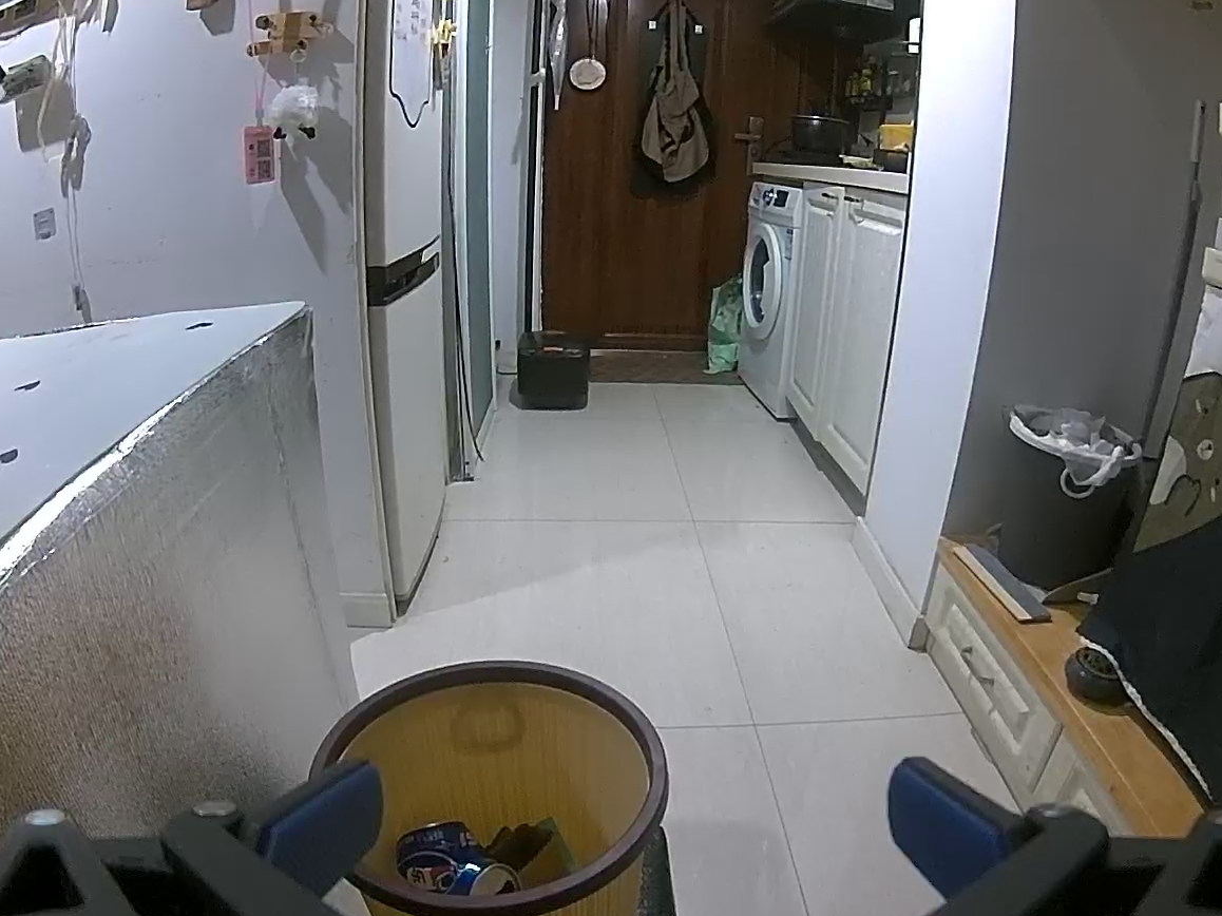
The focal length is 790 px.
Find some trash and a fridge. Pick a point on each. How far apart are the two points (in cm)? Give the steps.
Trash: at (727, 298), depth ≈ 305.8 cm
Fridge: at (404, 112), depth ≈ 119.0 cm
Gap across the image ≈ 81.8 cm
Depth gap = 305.8 - 119.0 = 186.8 cm
Straight-line distance = √(gap across the image² + depth gap²) = √(81.8² + 186.8²) = 203.9 cm
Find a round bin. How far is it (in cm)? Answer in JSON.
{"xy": [493, 745], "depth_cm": 63.5}
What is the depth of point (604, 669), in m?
1.44
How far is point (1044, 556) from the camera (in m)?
1.23
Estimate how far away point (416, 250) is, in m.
1.40
